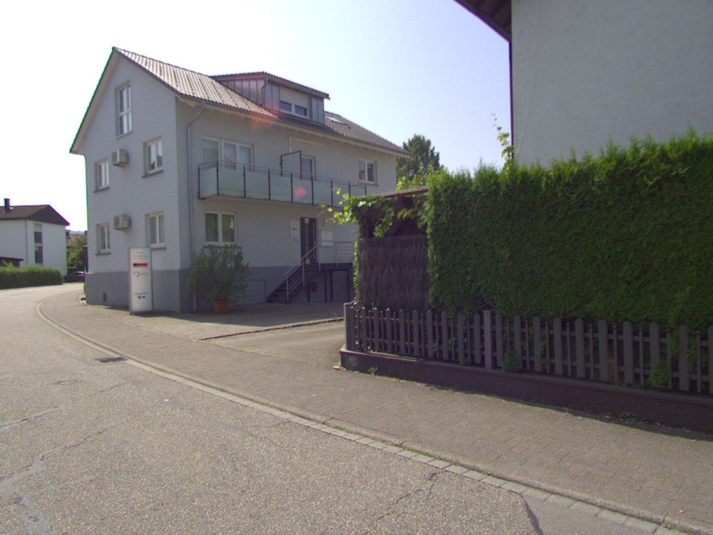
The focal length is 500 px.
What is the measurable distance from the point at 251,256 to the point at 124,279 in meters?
5.37

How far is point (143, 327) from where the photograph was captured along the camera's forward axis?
1419cm

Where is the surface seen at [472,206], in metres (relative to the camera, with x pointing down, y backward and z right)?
(-0.70, -6.00, 1.36)

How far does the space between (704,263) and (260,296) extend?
17.0 meters

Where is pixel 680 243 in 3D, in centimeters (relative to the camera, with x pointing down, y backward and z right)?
(-21, -467, 290)

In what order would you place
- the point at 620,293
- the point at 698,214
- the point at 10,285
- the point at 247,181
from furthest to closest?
the point at 10,285, the point at 247,181, the point at 620,293, the point at 698,214

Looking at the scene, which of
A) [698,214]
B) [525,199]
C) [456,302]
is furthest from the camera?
[456,302]

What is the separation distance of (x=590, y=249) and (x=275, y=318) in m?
12.0

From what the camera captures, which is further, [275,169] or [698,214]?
[275,169]

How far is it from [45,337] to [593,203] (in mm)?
13109

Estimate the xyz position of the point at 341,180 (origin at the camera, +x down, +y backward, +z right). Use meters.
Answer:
(-4.05, -23.99, -0.73)

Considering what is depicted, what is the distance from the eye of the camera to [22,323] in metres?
16.3

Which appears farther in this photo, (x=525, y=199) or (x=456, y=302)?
(x=456, y=302)

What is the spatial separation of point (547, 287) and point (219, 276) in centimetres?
1482

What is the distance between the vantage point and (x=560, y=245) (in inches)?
210

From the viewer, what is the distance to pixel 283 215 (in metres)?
21.1

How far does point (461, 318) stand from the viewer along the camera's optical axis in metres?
6.14

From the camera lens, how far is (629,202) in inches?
193

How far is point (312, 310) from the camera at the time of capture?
18410 mm

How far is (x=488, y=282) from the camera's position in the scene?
5.89 metres

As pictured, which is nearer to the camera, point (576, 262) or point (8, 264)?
point (576, 262)

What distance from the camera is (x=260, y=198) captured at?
61.0 feet

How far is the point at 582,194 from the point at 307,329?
352 inches
